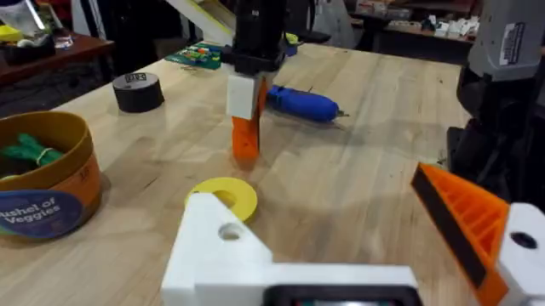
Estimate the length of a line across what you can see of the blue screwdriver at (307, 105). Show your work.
True span ≈ 4.7 cm
Endpoints: (304, 118), (310, 93)
Apparent span = √((310 − 304)² + (118 − 93)²) = 26 px
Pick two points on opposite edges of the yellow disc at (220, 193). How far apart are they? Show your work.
True span ≈ 8.4 cm
Endpoints: (196, 185), (256, 205)
Apparent span = √((256 − 196)² + (205 − 185)²) = 63 px
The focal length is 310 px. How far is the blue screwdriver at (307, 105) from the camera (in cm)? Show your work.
Distance from the camera = focal length × true span / apparent span = 310 × 4.7 / 26 = 56.0 cm
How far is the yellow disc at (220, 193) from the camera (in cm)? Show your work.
Distance from the camera = focal length × true span / apparent span = 310 × 8.4 / 63 = 41.3 cm
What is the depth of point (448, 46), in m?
1.658
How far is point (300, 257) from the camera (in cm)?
33.5
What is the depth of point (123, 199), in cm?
40.1
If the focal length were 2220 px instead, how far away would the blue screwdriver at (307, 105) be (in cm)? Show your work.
Distance from the camera = focal length × true span / apparent span = 2220 × 4.7 / 26 = 401.3 cm
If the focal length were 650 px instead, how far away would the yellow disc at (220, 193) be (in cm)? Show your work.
Distance from the camera = focal length × true span / apparent span = 650 × 8.4 / 63 = 86.7 cm
